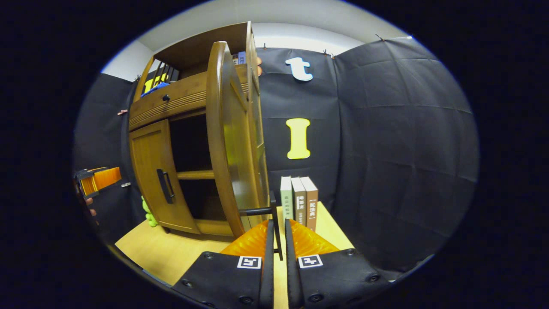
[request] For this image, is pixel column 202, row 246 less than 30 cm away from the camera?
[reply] no
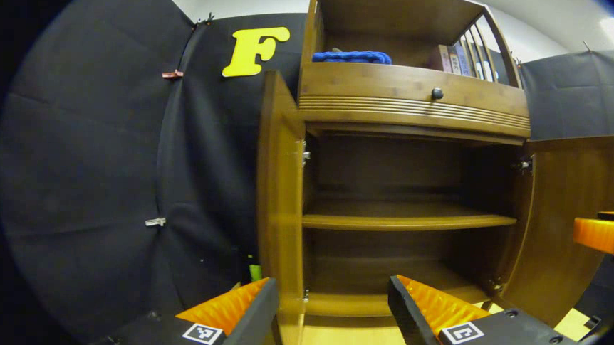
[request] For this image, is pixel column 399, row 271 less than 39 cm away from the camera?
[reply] no
